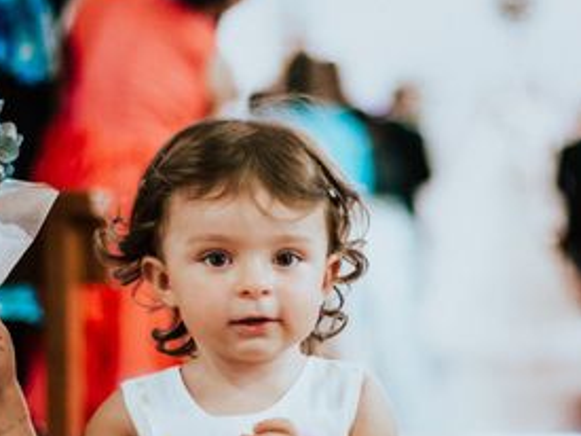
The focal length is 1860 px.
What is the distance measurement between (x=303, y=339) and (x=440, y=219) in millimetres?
13789

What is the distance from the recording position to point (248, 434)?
70.5 inches

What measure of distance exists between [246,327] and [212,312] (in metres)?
0.04

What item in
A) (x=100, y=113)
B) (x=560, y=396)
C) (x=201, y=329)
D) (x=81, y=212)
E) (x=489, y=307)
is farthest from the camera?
(x=489, y=307)

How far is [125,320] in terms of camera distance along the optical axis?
382cm

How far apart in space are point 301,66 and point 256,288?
4911 millimetres

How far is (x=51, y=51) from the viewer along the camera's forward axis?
3.61m

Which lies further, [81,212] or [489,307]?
[489,307]

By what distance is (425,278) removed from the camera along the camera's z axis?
14.9m

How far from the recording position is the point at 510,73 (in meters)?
16.9

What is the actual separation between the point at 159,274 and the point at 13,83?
190 centimetres

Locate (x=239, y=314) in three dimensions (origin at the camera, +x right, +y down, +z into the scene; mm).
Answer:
(-50, 94, 1831)

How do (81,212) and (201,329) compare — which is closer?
(201,329)

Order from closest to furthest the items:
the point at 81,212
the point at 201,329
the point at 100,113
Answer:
1. the point at 201,329
2. the point at 81,212
3. the point at 100,113

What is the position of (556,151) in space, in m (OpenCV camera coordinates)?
(2.20, -0.55, 15.38)

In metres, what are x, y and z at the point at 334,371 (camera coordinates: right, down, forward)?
(0.05, 0.16, 1.93)

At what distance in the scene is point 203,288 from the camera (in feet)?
6.06

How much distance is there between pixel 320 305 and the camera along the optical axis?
192 cm

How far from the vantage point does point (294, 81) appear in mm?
6639

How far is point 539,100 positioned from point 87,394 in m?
13.3

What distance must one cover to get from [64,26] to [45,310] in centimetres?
115

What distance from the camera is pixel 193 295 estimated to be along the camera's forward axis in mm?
1856
